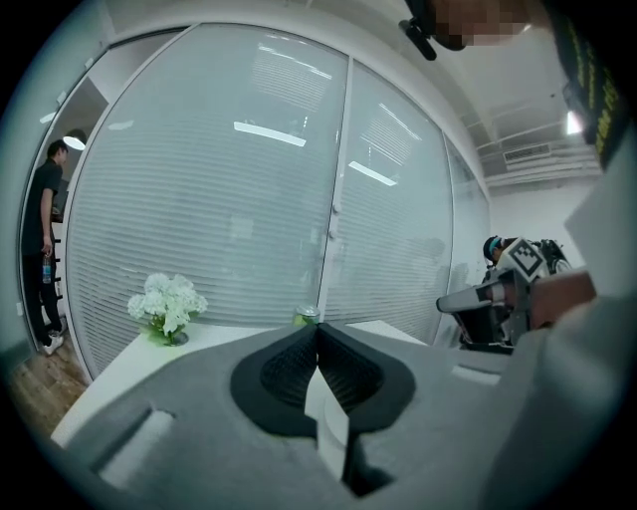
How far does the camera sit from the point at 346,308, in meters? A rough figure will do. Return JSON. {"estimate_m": 0.60}
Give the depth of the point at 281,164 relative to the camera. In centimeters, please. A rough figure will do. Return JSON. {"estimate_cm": 47}
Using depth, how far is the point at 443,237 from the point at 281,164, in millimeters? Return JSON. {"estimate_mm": 1139}
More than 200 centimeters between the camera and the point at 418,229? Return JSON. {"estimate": false}
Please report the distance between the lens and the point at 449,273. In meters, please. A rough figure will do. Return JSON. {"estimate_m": 0.98}
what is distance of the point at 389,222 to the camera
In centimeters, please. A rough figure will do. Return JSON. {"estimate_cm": 67}
